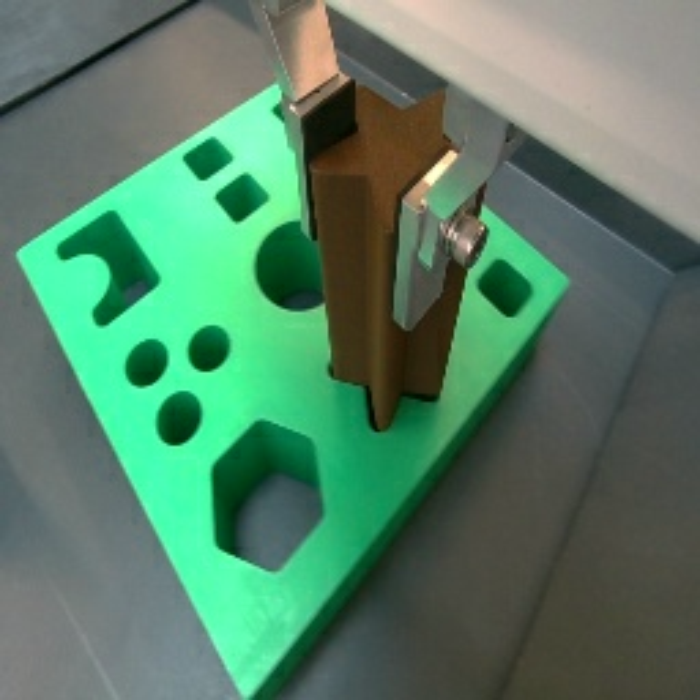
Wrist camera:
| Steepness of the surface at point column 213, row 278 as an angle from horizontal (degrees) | 0 |
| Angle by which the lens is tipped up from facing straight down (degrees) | 34 |
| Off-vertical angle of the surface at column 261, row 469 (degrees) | 2 |
